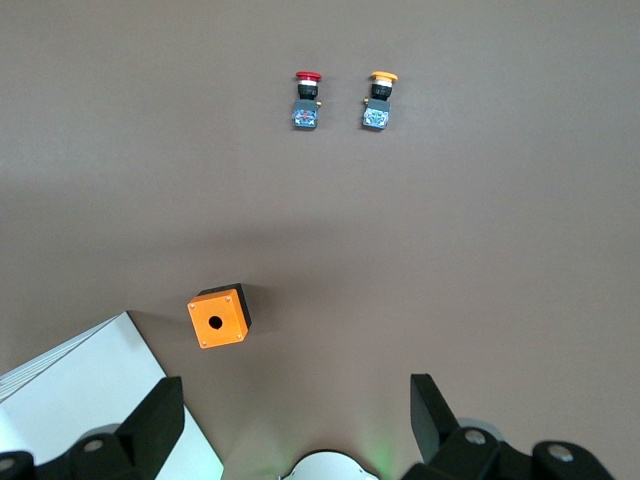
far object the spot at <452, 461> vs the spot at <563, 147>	The spot at <563, 147>
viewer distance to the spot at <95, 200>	63 centimetres
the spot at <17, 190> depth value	63 centimetres
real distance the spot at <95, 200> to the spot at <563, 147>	74 centimetres
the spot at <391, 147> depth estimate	59 centimetres
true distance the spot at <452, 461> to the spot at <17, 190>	77 centimetres
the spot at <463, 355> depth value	66 centimetres
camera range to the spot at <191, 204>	63 centimetres
